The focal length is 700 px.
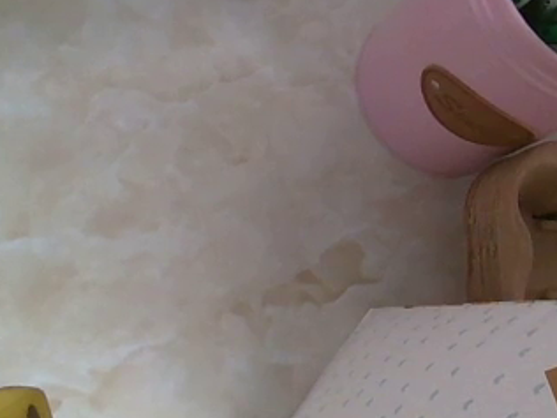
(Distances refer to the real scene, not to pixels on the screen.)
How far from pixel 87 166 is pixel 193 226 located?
0.192ft

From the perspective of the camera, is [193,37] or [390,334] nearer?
[390,334]

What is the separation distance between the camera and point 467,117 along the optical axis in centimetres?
30.1

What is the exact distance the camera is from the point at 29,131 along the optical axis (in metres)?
0.348

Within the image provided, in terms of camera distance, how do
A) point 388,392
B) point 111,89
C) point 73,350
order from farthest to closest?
1. point 111,89
2. point 73,350
3. point 388,392

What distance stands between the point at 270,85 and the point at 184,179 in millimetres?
69

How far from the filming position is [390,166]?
1.251 feet

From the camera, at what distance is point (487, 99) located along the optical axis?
280mm

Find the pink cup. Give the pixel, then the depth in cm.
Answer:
(446, 89), 29.6 cm

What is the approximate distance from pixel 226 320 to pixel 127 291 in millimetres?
49

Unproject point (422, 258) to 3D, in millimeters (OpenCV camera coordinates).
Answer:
(79, 27, 376)

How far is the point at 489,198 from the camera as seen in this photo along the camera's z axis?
316 mm

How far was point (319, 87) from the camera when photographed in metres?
0.381

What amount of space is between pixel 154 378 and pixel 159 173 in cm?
9.9

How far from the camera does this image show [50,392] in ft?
1.082

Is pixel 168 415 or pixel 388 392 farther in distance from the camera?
pixel 168 415

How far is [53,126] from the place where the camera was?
350 millimetres

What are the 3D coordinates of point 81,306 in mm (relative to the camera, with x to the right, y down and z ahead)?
(-90, 45, 339)
